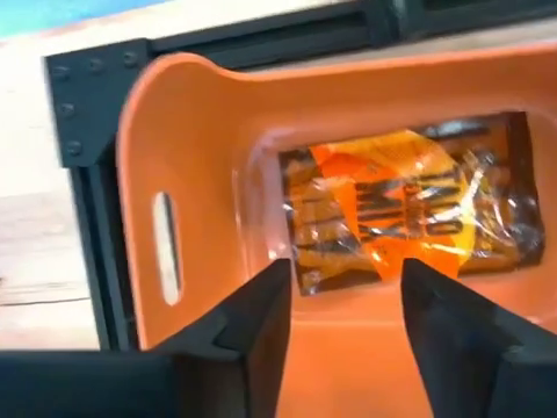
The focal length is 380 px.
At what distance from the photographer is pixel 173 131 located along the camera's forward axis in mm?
161

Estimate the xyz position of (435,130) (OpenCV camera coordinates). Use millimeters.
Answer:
(79, -39, 182)

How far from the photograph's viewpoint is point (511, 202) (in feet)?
0.59

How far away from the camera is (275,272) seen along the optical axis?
0.312ft

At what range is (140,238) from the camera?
0.495 feet

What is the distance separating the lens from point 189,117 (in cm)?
16.2

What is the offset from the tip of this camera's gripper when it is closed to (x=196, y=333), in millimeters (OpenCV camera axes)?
(-35, 1, -43)

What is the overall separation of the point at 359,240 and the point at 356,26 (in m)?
0.11

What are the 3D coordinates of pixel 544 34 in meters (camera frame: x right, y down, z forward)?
(0.133, -0.087, 0.174)

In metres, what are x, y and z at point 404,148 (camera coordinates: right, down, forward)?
(0.064, -0.031, 0.187)

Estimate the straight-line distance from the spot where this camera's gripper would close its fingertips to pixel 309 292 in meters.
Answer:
0.10

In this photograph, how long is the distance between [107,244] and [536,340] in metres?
0.22

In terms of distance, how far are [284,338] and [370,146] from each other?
126 mm

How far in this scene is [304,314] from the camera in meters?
0.21

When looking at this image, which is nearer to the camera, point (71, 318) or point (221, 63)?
point (221, 63)

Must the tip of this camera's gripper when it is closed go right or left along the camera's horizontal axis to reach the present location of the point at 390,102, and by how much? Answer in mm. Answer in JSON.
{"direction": "right", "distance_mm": 31}

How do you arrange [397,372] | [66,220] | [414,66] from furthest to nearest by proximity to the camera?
1. [66,220]
2. [397,372]
3. [414,66]

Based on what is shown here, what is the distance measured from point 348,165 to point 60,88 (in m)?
0.16

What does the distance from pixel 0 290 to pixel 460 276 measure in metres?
0.29

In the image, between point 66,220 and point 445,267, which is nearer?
point 445,267

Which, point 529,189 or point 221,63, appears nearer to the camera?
point 529,189

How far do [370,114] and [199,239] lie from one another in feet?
0.34

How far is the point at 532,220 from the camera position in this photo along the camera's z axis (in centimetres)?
17.8

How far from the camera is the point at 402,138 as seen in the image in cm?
18.6

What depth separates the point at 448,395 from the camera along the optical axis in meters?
0.07

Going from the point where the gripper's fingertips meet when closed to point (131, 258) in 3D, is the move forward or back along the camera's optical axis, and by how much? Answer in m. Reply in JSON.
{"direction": "forward", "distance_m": 0.041}

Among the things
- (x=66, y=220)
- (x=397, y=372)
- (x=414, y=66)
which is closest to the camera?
(x=414, y=66)
